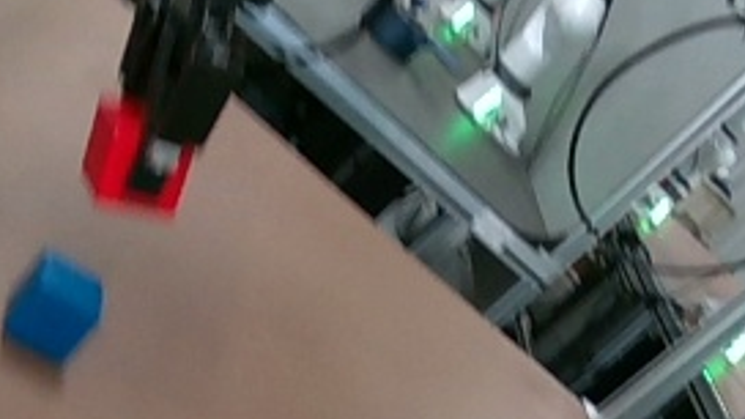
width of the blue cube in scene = 5.9cm.
